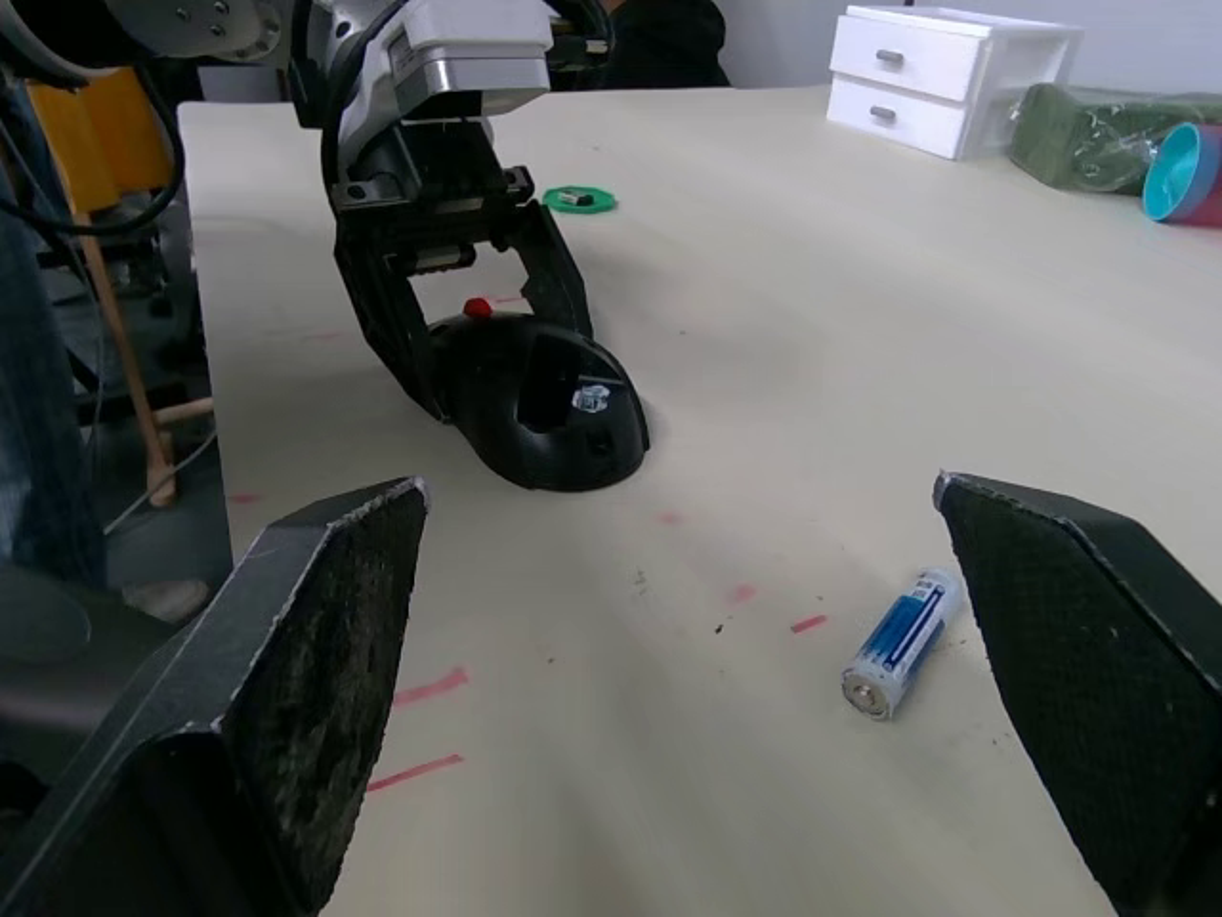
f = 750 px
Operator: Would the left arm have the shorter reach to the battery near (875, 679), if arms stood at the photo's left and right edges?
Robot: no
Operator: If the battery near (875, 679) were pushed a little toward the left edge of the frame, would it get farther from the centre?
Robot: no
